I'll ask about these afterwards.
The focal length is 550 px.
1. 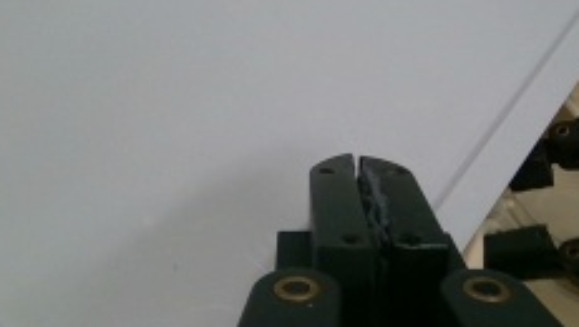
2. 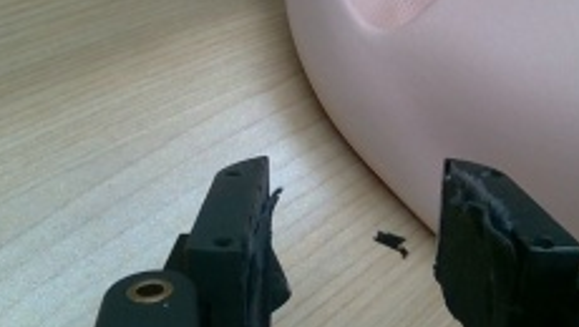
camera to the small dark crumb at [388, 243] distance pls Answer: 0.179 m
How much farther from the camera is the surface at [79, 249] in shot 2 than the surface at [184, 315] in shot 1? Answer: 0.052 m
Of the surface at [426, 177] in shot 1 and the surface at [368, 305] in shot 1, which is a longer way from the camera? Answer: the surface at [426, 177] in shot 1
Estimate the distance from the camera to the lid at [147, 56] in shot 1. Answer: 0.122 m
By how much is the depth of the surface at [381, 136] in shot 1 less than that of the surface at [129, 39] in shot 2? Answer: 0.062 m
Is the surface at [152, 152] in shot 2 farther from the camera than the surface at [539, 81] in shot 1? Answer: yes
